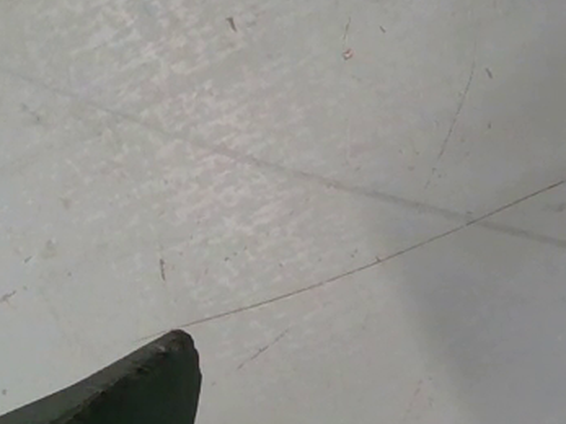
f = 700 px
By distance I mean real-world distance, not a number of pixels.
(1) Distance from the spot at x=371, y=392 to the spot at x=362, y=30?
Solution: 0.104 m
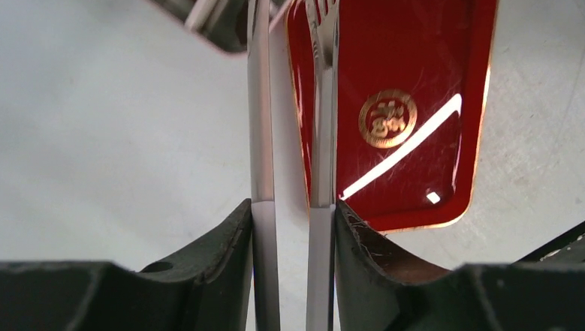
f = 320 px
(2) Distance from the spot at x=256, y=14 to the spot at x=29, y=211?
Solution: 0.352 m
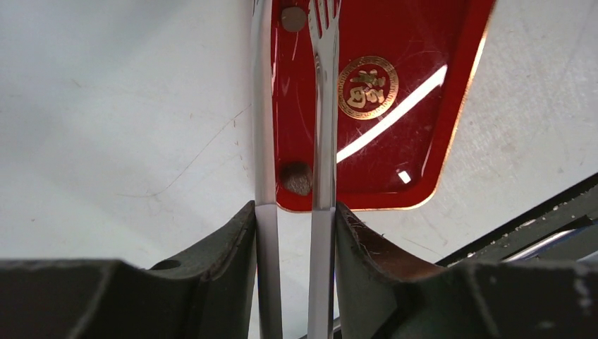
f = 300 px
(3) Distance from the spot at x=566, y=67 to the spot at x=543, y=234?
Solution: 0.218 m
